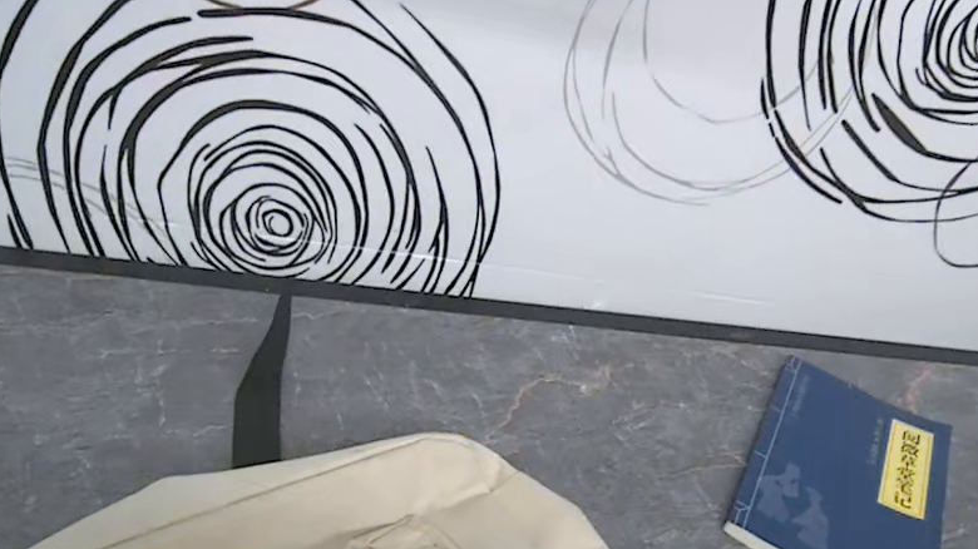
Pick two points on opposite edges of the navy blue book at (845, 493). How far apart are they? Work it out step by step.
Physical size ≈ 13.2 cm
Endpoints: (751, 451), (941, 537)
Size in pixels = √((941 - 751)² + (537 - 451)²) = 209 px
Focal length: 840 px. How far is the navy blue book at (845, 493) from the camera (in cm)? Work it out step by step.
Distance from the camera = focal length · physical size / size in pixels = 840 · 13.2 / 209 = 53.1 cm
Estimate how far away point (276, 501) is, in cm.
39.1
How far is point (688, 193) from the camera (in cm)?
62.2
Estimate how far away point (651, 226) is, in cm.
63.5
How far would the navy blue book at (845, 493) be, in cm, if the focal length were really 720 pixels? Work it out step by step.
Distance from the camera = focal length · physical size / size in pixels = 720 · 13.2 / 209 = 45.5 cm
